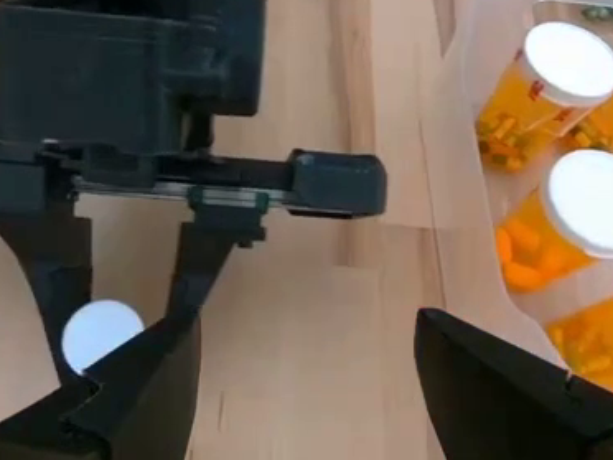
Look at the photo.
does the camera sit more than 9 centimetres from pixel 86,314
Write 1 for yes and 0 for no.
1
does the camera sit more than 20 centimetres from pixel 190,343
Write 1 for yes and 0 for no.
0
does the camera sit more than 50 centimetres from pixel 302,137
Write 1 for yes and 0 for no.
0
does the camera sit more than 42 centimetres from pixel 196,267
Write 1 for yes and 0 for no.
0
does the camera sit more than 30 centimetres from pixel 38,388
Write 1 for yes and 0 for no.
0
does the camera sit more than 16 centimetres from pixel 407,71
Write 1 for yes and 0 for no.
1
